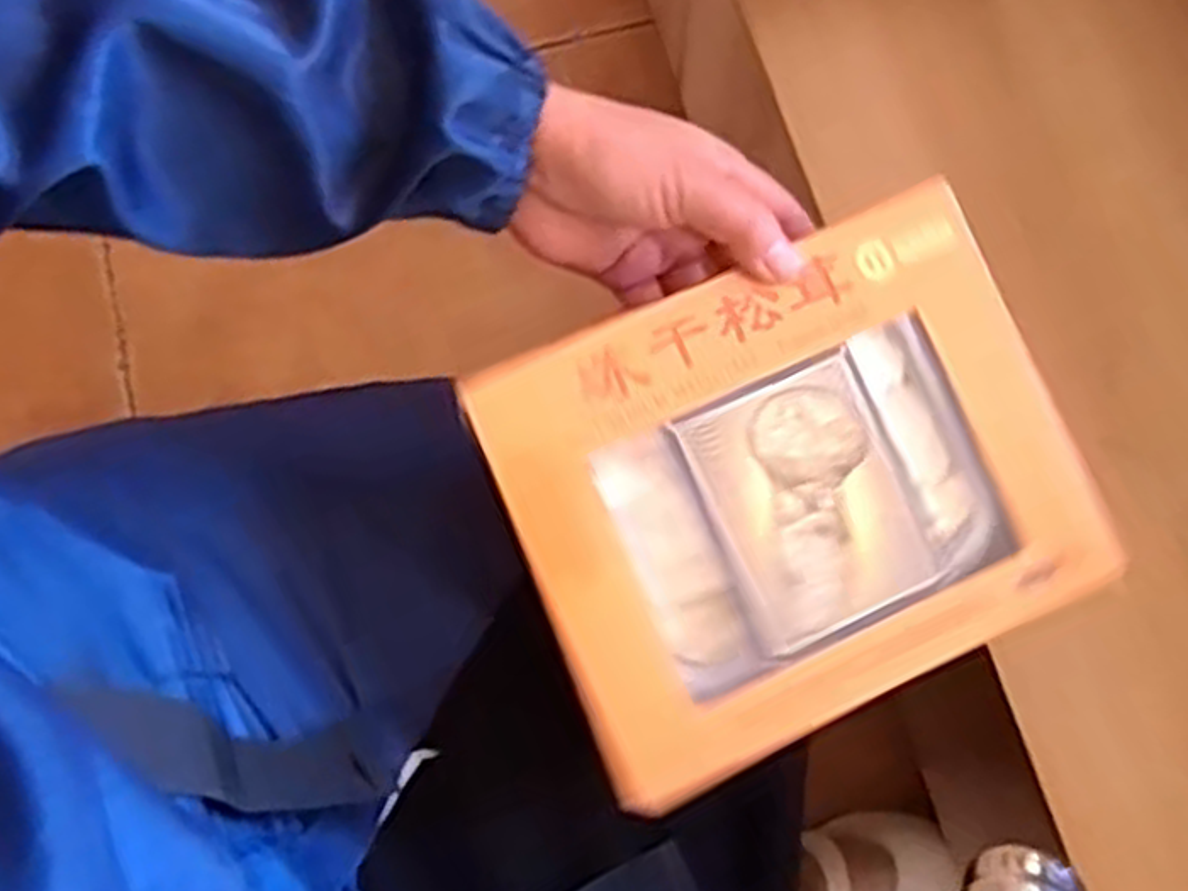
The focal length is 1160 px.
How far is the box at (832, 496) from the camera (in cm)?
41.9
